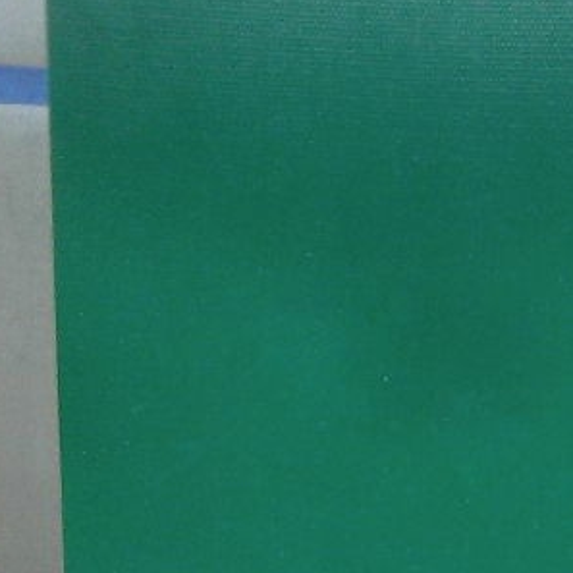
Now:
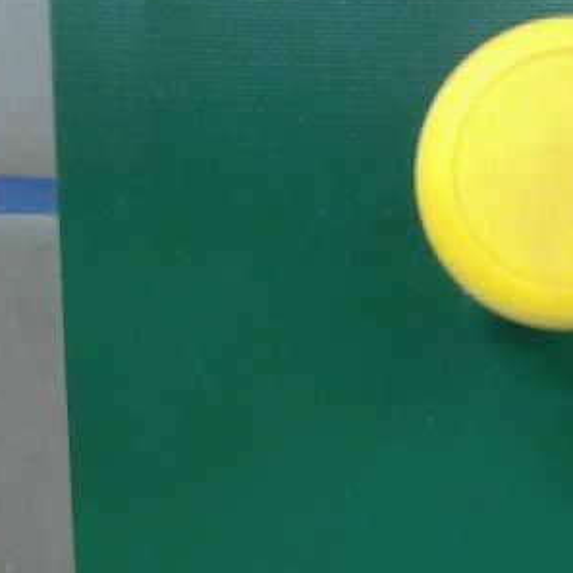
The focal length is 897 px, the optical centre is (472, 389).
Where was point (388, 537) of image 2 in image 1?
[373, 412]
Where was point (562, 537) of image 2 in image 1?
[547, 417]
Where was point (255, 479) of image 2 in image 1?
[240, 349]
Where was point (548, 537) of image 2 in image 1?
[534, 416]
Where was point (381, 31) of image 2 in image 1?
out of view
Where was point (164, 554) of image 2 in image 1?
[147, 423]
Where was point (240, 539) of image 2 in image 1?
[223, 409]
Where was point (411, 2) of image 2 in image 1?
out of view
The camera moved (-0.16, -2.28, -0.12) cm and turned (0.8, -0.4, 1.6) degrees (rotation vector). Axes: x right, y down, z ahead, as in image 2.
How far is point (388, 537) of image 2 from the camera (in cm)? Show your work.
Match in image 1: (373, 412)
Lens distortion: small
Without the rotation = (373, 412) rotated by (-0.8, 0.4, -1.6) degrees = (380, 427)
Disparity in y = 427 − 537 = -110 px
Pixels from centre = 427 − 389 = 38 px
Depth = (focal length × move down − pixels from centre × move ahead) ÷ disparity = (897 × (-2.28) − 38 × (-0.12)) ÷ (-110) = (-2045.16 − (-4.56)) ÷ (-110) = -2040.6 ÷ (-110) = 18.6 cm
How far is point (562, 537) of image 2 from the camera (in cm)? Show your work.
Match in image 1: (547, 417)
Lens distortion: small
Without the rotation = (547, 417) rotated by (-0.8, 0.4, -1.6) degrees = (554, 427)
Disparity in y = 427 − 537 = -110 px
Pixels from centre = 427 − 389 = 38 px
Depth = (focal length × move down − pixels from centre × move ahead) ÷ disparity = (897 × (-2.28) − 38 × (-0.12)) ÷ (-110) = (-2045.16 − (-4.56)) ÷ (-110) = -2040.6 ÷ (-110) = 18.6 cm
